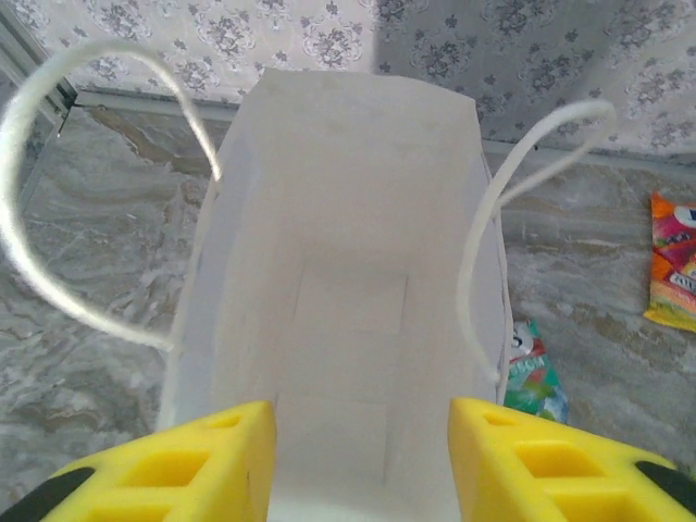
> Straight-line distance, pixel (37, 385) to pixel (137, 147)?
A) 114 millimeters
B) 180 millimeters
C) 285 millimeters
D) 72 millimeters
C)
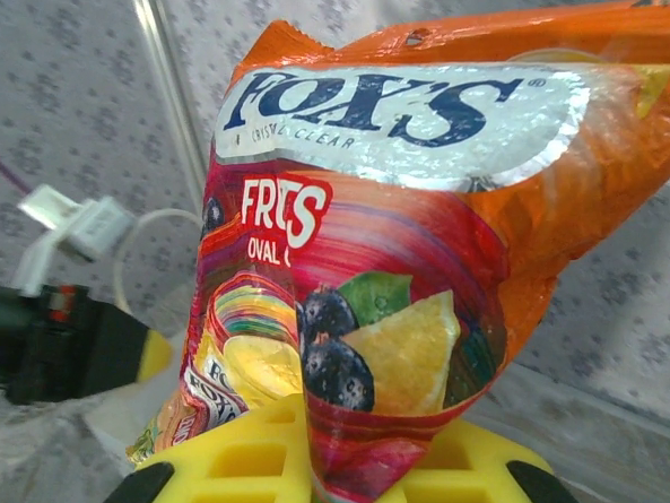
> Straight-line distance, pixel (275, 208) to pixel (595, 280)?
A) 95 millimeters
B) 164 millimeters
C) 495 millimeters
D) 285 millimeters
C)
